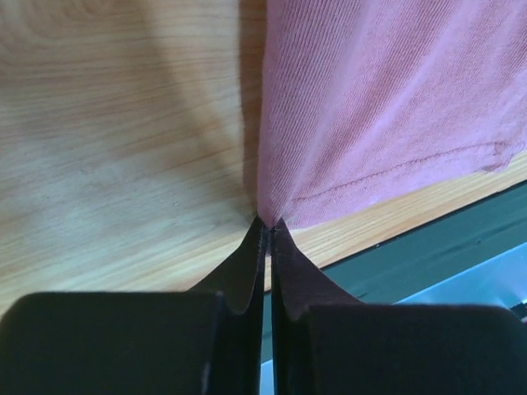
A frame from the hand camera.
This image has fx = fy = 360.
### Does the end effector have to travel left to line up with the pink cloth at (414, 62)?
no

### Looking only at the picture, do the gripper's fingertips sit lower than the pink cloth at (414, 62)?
Yes.

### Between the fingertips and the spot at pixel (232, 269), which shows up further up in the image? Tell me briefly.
In the image, the fingertips appear further up.

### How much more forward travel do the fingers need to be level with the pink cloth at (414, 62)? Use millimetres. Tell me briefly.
The gripper's remaining advance to be level with the pink cloth at (414, 62) is 16 millimetres.

